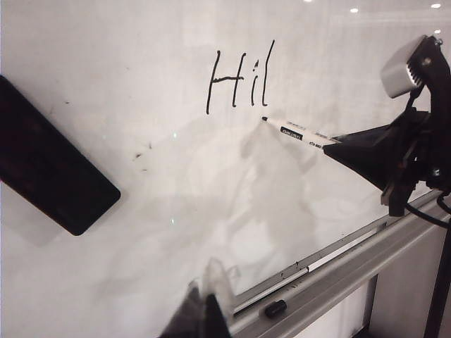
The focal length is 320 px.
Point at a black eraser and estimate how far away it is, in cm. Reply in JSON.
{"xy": [53, 158], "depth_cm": 23.0}
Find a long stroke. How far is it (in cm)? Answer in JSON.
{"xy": [266, 76], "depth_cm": 37.0}
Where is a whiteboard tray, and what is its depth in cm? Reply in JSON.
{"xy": [352, 264], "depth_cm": 59.4}
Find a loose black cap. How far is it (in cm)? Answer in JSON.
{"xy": [275, 307], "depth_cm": 47.5}
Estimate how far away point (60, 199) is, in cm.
24.0
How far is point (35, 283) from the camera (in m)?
0.265
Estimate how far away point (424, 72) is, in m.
0.244
